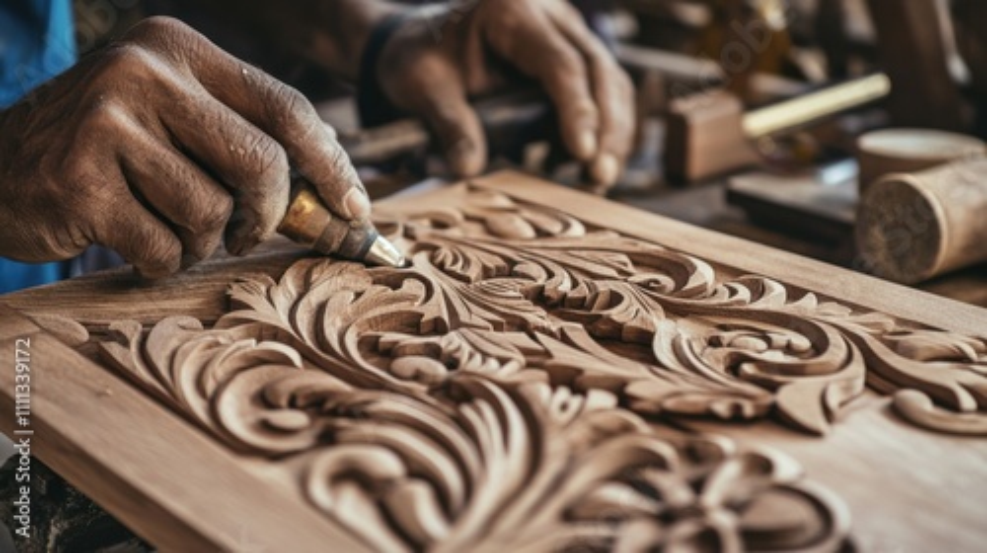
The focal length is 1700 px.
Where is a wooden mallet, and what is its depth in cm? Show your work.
Position in the image: (735, 129)
Opposite edges: (666, 151), (889, 83)
Span in pixels = √((889 − 666)² + (151 − 83)²) = 233 px
Real span ≈ 20.0 cm
Depth = focal length × real span ÷ span in pixels = 1700 × 20.0 ÷ 233 = 145.9 cm
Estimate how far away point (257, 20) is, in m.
1.579
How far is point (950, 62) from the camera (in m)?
1.438
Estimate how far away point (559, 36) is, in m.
1.345
